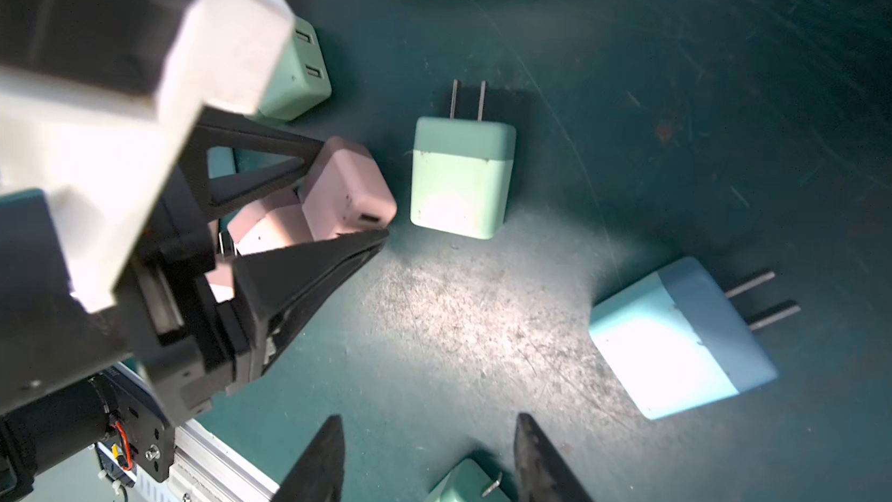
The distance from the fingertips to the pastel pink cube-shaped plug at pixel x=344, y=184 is 0.12 m.
